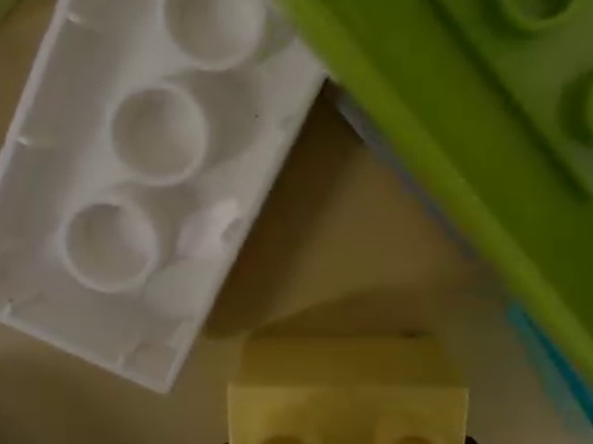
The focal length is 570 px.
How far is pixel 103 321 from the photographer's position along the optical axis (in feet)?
0.264

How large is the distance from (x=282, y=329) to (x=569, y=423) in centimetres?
5.2

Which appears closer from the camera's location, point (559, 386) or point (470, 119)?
point (470, 119)

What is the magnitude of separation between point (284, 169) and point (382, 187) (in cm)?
1.5

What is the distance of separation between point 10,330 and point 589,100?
9.2 cm

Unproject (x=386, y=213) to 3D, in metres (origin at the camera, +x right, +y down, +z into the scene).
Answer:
(0.014, -0.001, 0.088)

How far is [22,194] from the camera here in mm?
77

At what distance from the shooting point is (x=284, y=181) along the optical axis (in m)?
0.088

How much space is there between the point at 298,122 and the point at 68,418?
65 mm

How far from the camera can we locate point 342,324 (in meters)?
0.091

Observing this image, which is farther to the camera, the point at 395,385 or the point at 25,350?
the point at 25,350

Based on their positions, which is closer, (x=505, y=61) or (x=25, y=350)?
(x=505, y=61)

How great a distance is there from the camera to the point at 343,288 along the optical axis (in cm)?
9.0

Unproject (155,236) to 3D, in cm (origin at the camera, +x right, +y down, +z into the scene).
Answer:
(-1.9, 0.2, 7.7)

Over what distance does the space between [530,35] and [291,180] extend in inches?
1.54

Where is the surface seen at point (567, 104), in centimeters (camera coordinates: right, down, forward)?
(3.3, -1.4, 6.7)

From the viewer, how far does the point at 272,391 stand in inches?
2.89

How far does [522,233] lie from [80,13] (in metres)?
0.058

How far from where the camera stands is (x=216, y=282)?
0.252 feet

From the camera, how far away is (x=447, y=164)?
0.045 metres

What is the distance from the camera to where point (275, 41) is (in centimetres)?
7.5
